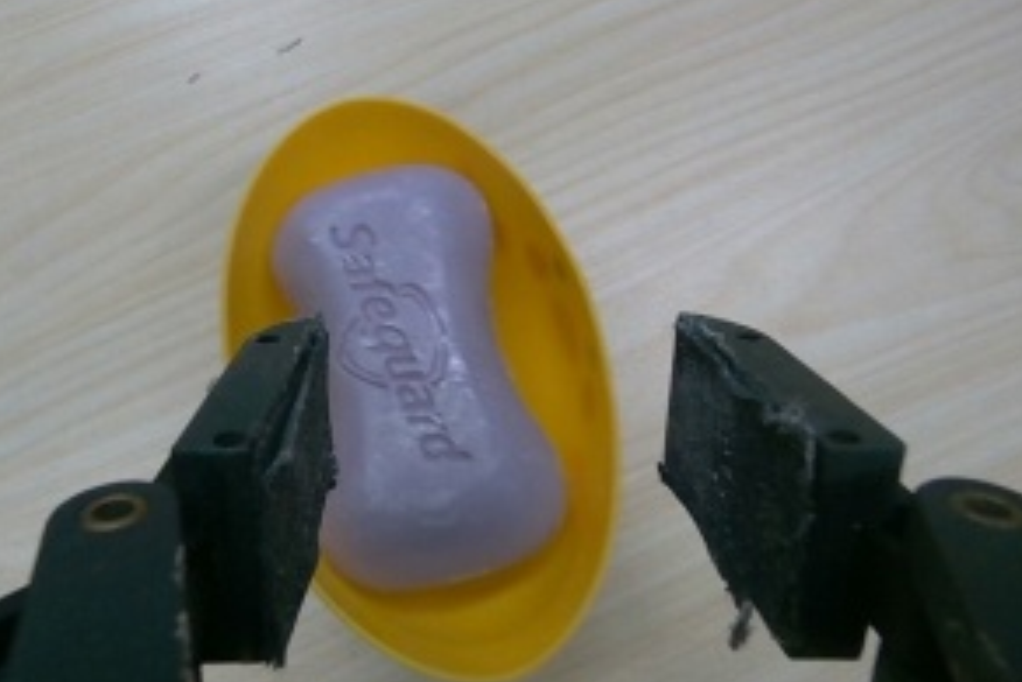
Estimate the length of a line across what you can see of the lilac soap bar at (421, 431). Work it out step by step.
True span ≈ 8.9 cm
Endpoints: (358, 176), (459, 580)
Apparent span = √((459 - 358)² + (580 - 176)²) = 416 px
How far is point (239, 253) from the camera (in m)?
0.17
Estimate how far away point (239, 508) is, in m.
0.07
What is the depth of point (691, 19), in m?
0.25
